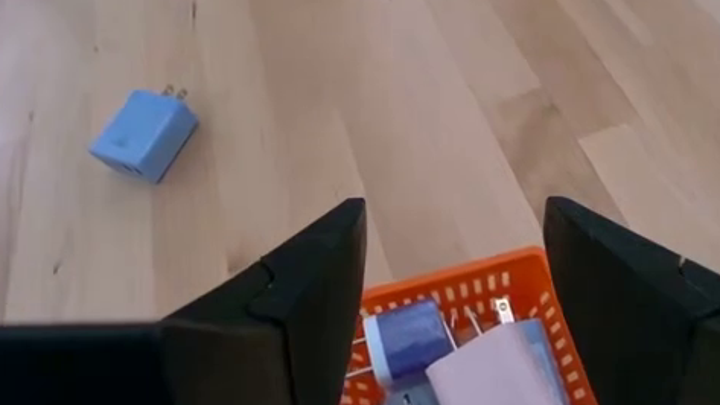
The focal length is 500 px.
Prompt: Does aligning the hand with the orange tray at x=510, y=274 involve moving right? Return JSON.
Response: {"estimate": true}

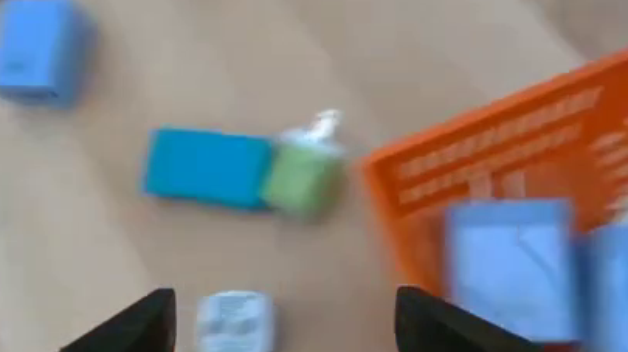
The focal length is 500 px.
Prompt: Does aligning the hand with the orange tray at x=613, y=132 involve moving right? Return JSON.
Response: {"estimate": true}

